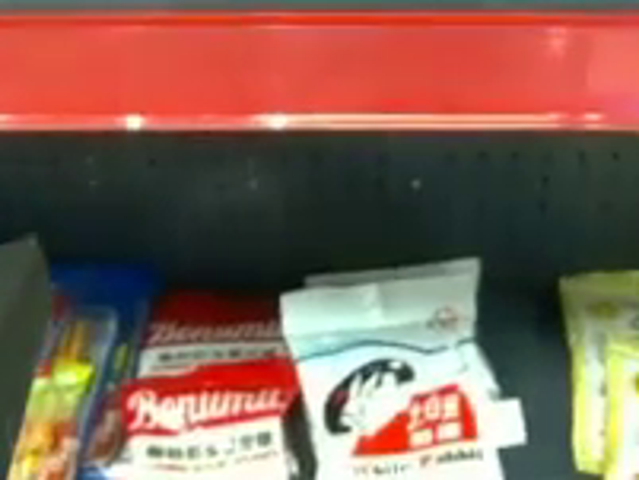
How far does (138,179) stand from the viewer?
789mm

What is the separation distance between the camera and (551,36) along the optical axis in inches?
14.19

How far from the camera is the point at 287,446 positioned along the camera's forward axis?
0.70 metres

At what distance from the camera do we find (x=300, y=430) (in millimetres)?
710

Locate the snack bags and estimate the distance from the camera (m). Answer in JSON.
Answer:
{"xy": [389, 424], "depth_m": 0.689}

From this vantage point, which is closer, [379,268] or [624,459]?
[624,459]

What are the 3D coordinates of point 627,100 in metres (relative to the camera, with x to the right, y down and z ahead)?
(0.108, -0.048, 0.363)

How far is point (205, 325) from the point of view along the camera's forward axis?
31.75 inches

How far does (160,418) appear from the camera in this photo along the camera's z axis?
27.87 inches

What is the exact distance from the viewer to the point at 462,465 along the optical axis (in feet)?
2.21

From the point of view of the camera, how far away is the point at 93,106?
381 millimetres

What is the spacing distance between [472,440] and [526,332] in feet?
0.46

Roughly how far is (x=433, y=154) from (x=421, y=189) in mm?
31

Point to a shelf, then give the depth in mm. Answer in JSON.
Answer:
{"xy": [316, 71], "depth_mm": 370}

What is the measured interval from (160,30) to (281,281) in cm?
49.0

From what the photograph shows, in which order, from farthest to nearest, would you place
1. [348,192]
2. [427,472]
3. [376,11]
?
1. [348,192]
2. [427,472]
3. [376,11]

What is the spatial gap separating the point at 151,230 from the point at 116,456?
0.610ft

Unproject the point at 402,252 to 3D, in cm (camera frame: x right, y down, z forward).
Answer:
(6.7, 1.1, 82.2)
